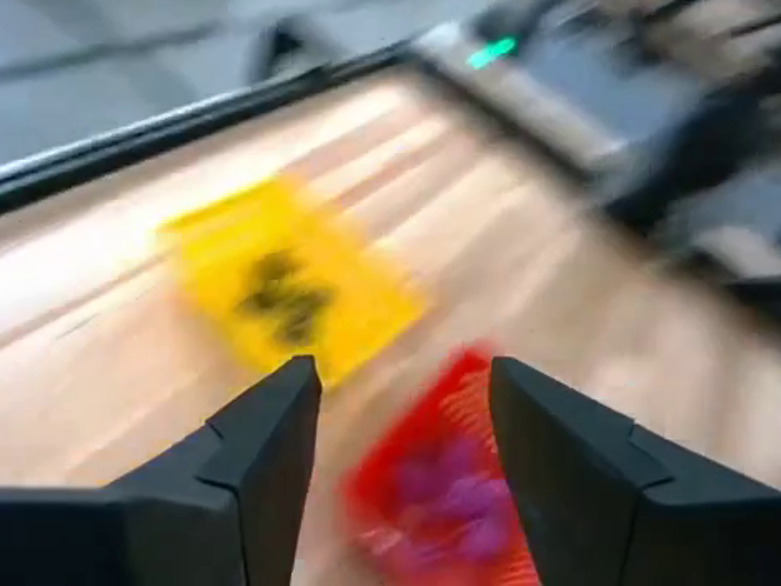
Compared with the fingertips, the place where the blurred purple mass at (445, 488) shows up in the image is lower.
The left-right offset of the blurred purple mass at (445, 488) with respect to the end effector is 4 cm to the right.
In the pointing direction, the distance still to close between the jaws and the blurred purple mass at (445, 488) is 19 cm.
